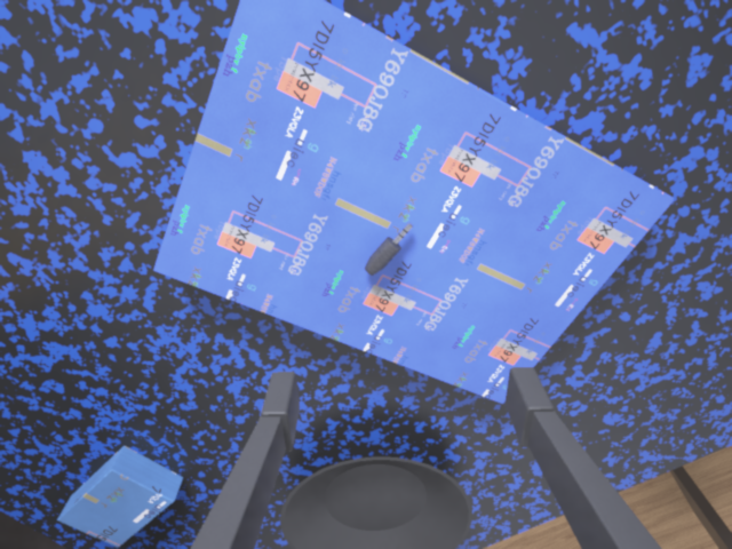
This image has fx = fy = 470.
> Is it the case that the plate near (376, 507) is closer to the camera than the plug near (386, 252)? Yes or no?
no
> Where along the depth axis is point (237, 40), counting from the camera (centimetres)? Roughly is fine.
Depth: 21 centimetres.
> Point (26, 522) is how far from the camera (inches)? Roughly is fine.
About 16 inches from the camera.
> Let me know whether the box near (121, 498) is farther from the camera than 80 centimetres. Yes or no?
no
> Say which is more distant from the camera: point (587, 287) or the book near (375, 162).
Point (587, 287) lies farther out.
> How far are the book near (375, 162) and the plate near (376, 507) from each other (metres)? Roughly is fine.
The distance is about 0.30 metres.
